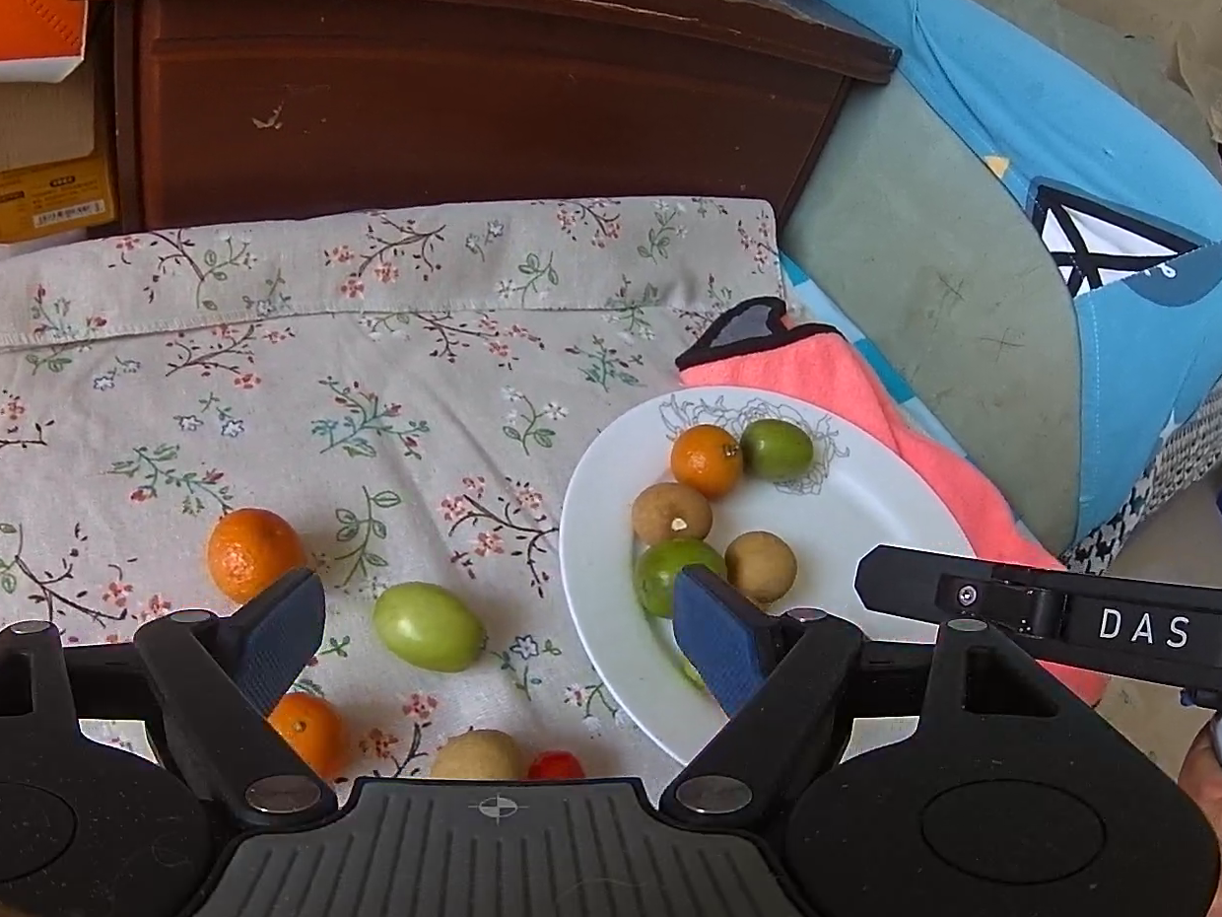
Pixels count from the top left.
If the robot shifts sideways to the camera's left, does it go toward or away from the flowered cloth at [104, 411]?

toward

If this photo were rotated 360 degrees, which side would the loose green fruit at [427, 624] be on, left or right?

left

